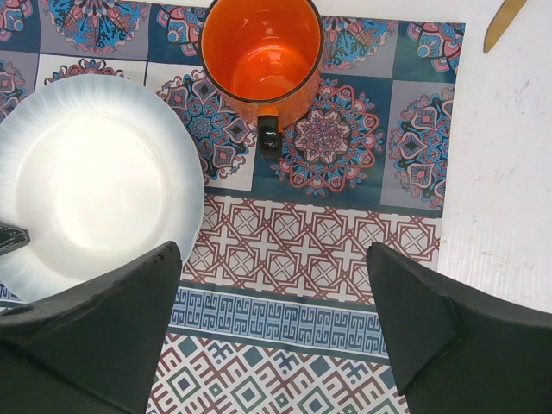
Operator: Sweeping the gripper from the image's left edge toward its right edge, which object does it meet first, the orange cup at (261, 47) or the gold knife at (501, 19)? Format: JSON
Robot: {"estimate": "the orange cup"}
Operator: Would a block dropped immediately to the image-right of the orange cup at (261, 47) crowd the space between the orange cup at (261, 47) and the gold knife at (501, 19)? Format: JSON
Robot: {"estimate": "yes"}
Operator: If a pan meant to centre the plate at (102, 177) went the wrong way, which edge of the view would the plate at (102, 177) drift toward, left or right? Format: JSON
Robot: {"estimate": "left"}
